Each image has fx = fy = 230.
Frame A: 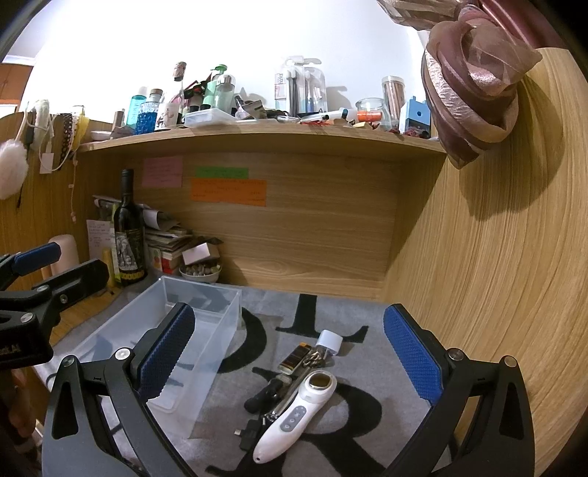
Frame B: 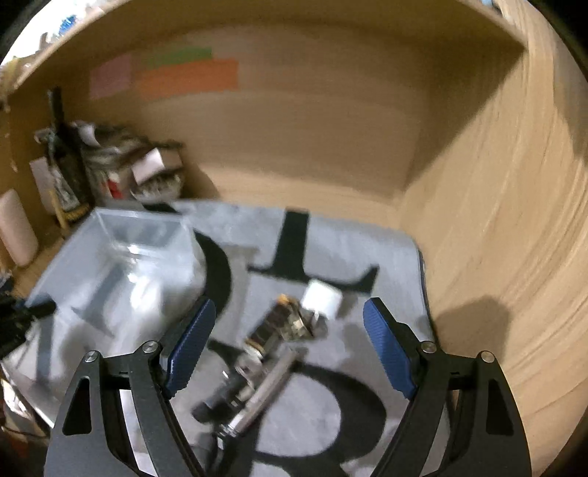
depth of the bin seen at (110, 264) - 26.2 centimetres
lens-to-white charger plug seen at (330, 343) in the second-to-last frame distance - 33.0 centimetres
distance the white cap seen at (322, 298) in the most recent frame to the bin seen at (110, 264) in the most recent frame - 30.4 centimetres
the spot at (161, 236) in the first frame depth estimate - 48.3 centimetres
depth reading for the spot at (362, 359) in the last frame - 20.7 centimetres
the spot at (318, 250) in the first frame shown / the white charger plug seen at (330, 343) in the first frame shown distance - 26.9 centimetres
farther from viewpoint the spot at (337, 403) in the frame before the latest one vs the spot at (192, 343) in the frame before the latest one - the spot at (192, 343) in the frame before the latest one
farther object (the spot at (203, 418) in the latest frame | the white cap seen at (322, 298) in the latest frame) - the white cap seen at (322, 298) in the latest frame
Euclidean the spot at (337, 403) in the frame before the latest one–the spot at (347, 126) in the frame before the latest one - 38.3 centimetres
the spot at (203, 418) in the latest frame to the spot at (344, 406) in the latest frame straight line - 12.9 centimetres
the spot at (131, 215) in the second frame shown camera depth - 23.6 centimetres
